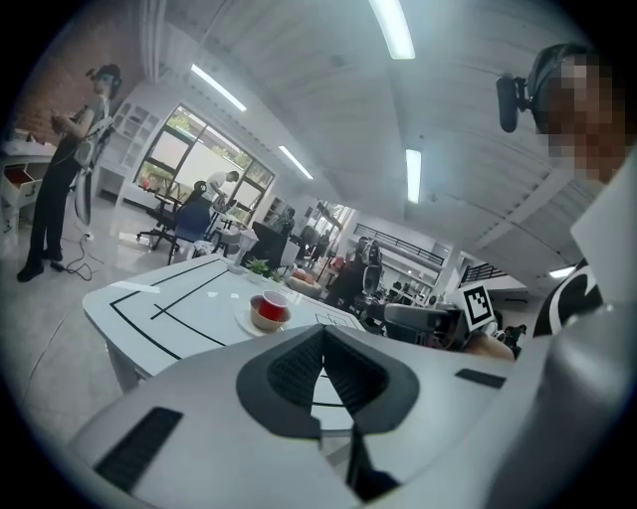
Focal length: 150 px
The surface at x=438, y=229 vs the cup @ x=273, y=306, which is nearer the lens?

The cup @ x=273, y=306, it seems.

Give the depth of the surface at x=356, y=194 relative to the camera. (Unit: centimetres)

Roughly 390.5 centimetres from the viewpoint.

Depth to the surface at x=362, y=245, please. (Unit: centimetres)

Depth: 230.6 centimetres.

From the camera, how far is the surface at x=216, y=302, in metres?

Roughly 0.342 metres from the viewpoint.

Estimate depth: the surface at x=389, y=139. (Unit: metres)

The surface at x=389, y=139 sits about 1.751 metres away.

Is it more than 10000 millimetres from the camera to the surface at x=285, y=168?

no

